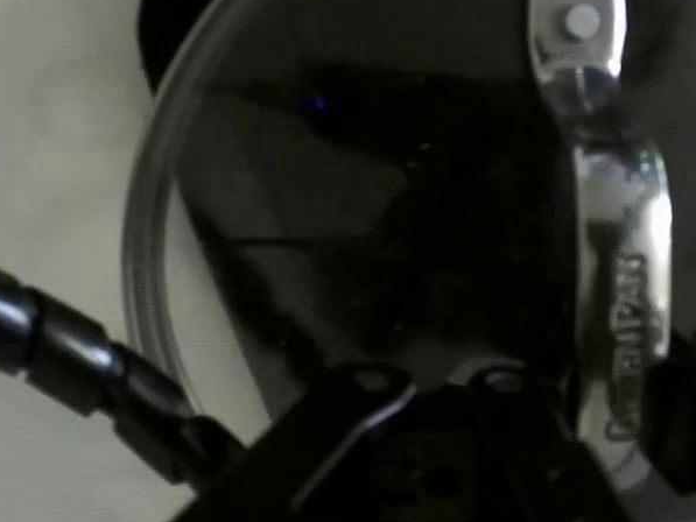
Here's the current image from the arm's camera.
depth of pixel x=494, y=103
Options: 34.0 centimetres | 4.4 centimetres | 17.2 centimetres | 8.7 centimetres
17.2 centimetres
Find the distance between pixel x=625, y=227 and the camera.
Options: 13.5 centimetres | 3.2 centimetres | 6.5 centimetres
13.5 centimetres
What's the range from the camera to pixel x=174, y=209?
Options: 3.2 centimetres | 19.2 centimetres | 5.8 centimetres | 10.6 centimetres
19.2 centimetres
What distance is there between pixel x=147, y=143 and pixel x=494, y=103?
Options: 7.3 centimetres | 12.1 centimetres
7.3 centimetres
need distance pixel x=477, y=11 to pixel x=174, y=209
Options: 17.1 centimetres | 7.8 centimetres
7.8 centimetres
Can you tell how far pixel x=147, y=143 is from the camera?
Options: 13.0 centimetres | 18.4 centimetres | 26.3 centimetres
18.4 centimetres
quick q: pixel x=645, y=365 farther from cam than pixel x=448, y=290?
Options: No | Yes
No
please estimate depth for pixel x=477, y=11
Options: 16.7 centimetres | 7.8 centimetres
16.7 centimetres
